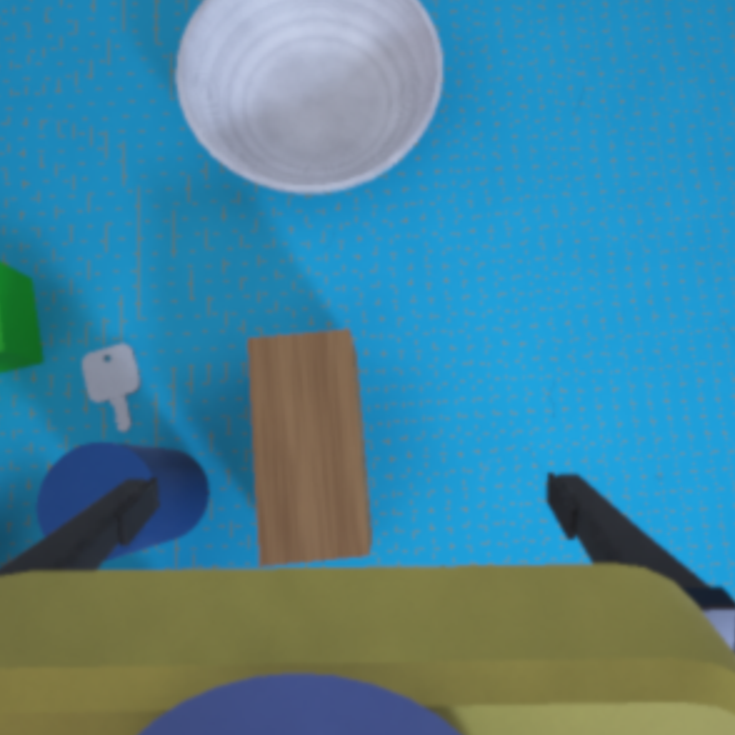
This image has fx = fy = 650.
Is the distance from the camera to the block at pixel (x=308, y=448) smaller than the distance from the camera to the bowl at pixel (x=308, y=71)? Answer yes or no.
yes
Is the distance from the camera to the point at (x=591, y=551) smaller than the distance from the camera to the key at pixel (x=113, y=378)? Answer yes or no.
yes
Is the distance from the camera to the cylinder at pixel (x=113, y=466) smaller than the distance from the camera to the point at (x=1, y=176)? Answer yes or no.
yes
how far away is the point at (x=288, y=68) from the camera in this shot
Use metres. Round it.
0.36 m
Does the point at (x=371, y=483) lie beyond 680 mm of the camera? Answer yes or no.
no
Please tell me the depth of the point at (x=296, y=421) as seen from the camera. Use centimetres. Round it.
27 cm
